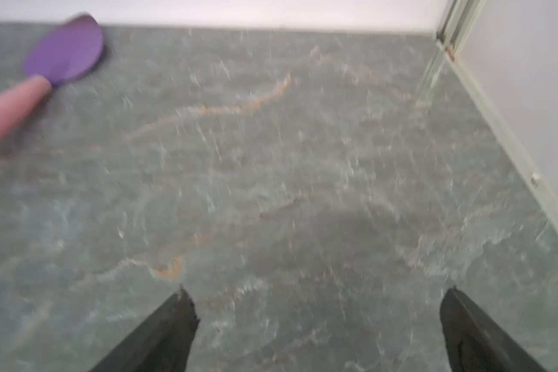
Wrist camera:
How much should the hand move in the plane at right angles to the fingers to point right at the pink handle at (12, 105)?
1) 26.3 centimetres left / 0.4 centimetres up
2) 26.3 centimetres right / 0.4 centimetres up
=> 1)
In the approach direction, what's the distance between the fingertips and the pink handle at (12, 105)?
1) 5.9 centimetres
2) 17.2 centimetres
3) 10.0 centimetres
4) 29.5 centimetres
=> 2)
